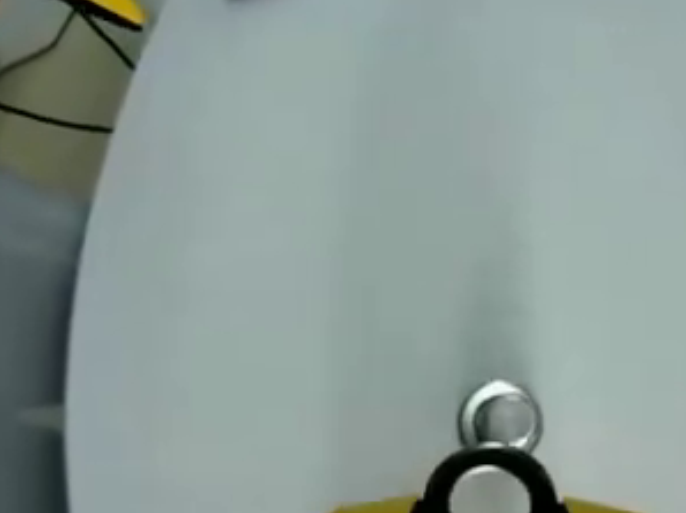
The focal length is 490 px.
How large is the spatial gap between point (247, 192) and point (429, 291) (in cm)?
11.7

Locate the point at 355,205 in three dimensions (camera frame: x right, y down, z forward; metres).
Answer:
(0.006, -0.026, 0.251)

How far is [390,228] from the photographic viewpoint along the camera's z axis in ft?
0.793

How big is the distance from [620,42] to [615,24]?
0.73 inches

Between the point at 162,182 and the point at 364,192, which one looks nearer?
the point at 364,192

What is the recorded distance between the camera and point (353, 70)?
285 millimetres

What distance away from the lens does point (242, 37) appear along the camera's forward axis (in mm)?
322

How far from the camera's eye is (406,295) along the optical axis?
0.228 m

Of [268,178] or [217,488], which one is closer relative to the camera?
[217,488]

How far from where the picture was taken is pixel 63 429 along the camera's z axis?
256 millimetres

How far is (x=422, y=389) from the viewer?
211mm

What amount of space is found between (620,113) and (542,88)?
4.7cm

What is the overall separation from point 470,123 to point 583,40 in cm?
10.1

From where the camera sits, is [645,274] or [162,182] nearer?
[645,274]

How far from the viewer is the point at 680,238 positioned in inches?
7.99

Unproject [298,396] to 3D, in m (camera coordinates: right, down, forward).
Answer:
(-0.023, 0.065, 0.224)

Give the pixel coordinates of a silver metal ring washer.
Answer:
(491, 504)

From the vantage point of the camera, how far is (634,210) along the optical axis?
0.214 meters
